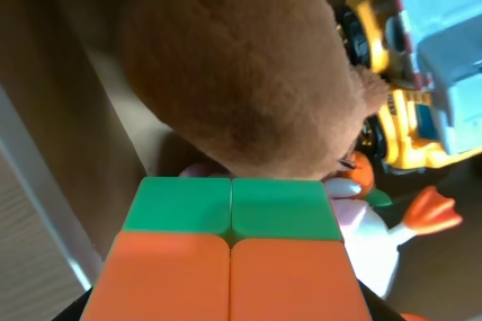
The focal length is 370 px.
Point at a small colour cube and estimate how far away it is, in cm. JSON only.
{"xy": [280, 207], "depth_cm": 8.9}
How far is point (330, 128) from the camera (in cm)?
12.3
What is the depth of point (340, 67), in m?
0.119
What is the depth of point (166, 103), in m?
0.123
